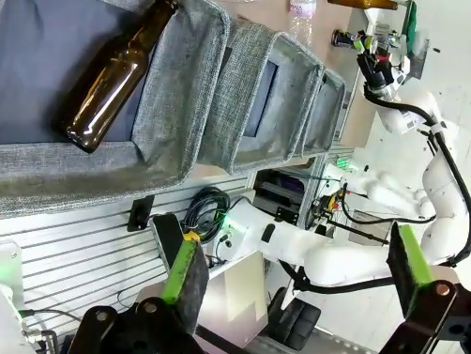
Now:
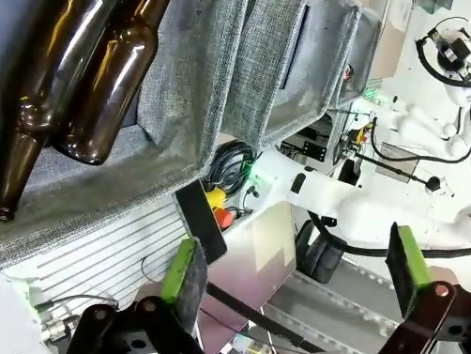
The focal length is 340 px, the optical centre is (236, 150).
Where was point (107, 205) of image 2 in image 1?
[105, 191]
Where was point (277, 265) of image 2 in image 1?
[249, 318]
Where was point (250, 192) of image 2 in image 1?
[223, 241]
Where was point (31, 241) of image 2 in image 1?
[43, 200]
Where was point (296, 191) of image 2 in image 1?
[267, 240]
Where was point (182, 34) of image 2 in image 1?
[173, 72]
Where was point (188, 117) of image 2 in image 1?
[173, 140]
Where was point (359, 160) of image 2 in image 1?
[332, 227]
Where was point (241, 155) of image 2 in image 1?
[215, 203]
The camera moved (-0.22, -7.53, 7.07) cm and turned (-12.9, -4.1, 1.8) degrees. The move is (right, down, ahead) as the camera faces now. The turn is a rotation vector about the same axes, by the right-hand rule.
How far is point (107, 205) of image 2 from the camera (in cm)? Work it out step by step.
Same point in image 1: (105, 191)
Lens distortion: too large to triangulate
Depth ≈ 27.0 cm
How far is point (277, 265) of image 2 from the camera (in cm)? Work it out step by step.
Same point in image 1: (249, 318)
Lens distortion: too large to triangulate
Depth ≈ 127.3 cm
